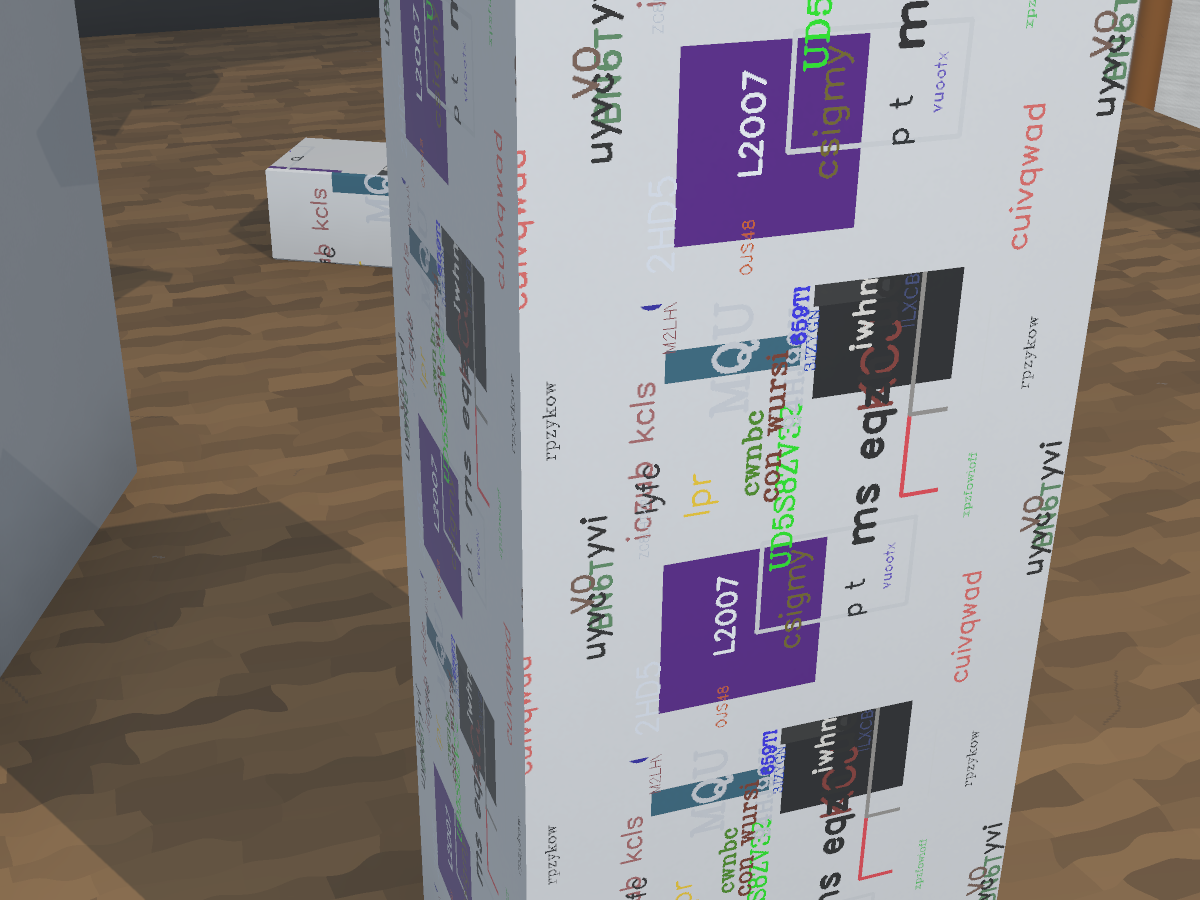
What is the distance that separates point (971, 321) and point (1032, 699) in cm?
19.9

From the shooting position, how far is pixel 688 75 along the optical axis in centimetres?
16.8

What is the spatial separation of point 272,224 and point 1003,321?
1.516ft

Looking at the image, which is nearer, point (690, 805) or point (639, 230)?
point (639, 230)

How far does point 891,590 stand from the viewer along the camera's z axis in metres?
0.208

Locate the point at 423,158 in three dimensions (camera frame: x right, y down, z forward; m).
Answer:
(-0.022, -0.037, 0.205)

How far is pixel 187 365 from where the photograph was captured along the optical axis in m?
0.534

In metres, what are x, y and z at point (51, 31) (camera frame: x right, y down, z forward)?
(-0.133, -0.102, 0.392)

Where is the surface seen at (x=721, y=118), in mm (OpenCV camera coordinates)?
(13, -35, 171)

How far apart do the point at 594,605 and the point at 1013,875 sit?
0.163 metres

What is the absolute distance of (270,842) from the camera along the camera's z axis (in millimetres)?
324

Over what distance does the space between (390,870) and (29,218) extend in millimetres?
179

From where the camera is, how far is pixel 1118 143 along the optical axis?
78.2 centimetres

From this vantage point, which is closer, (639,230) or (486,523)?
(639,230)

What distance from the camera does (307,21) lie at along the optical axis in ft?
3.302

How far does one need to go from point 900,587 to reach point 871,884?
1.97 inches

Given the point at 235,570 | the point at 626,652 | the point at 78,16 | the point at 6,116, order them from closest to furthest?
the point at 626,652
the point at 6,116
the point at 235,570
the point at 78,16

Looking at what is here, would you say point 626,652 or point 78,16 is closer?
point 626,652

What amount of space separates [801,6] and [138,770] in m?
0.241

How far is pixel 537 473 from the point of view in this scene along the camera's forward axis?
7.18 inches

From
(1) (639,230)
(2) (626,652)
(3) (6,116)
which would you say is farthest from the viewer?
(3) (6,116)

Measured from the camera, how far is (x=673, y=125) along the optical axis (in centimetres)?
17.0

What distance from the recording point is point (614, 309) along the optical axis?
17.7cm
